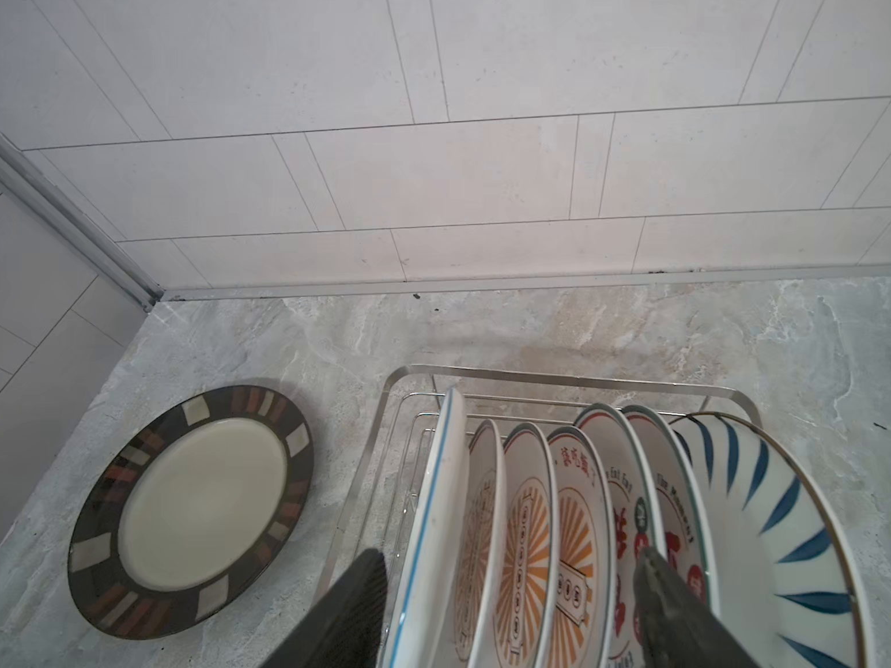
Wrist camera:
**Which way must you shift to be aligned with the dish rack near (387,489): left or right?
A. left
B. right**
A.

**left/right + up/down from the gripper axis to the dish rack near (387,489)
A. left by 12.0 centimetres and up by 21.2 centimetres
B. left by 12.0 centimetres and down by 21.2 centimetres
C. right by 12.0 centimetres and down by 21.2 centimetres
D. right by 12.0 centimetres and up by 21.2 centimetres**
B.

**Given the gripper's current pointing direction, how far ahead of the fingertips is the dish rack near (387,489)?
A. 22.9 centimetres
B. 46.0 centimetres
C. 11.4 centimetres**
A.

